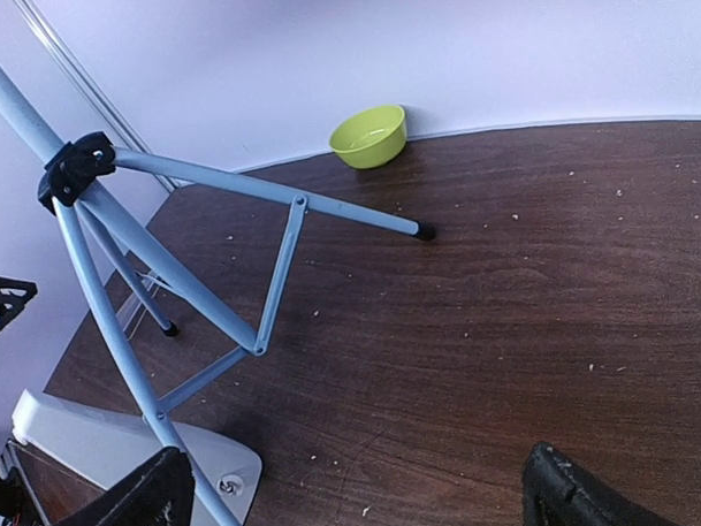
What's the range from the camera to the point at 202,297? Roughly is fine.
Depth: 30 centimeters.

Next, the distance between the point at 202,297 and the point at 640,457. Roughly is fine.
Approximately 34 centimeters.

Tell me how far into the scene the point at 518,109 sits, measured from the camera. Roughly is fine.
46 centimeters or so.

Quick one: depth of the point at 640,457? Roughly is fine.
That's 18 centimeters.

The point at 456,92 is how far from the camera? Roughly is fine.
It's roughly 48 centimeters from the lens.

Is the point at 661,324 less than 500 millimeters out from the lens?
Yep.

